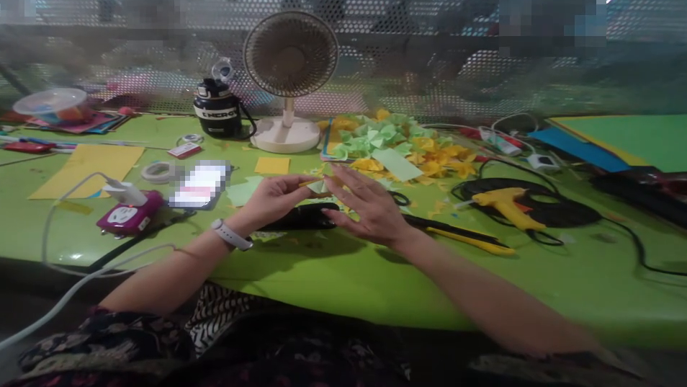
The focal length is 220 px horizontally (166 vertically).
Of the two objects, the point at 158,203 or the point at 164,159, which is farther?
the point at 164,159

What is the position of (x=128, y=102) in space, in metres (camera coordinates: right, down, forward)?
(-0.683, -0.393, 0.551)

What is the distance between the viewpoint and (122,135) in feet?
1.52

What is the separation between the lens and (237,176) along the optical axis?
0.45 m

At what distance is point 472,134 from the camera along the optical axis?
72.9cm

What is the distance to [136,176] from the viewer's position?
376 mm

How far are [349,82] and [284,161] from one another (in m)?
0.77

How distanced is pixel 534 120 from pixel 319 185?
2.469 feet

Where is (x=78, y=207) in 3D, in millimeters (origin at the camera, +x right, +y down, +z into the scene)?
(-295, 23, 186)

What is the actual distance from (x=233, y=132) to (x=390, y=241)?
473mm

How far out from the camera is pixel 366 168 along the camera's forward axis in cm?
53.6

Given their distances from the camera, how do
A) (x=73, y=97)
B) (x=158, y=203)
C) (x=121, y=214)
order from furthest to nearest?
1. (x=73, y=97)
2. (x=158, y=203)
3. (x=121, y=214)

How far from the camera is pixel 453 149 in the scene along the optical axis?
632mm

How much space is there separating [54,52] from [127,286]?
61.42 inches

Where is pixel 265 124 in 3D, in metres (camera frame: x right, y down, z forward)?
(-0.208, -0.250, 0.566)

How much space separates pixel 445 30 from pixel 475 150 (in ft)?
6.03

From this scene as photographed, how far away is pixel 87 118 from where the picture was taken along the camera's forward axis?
0.46 meters

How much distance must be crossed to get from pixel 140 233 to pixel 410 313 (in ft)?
1.34

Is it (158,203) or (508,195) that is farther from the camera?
(508,195)

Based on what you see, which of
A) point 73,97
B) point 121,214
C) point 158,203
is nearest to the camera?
point 121,214

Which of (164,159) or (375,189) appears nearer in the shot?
(375,189)

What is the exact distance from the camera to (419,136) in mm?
604

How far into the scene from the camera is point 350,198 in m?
0.30
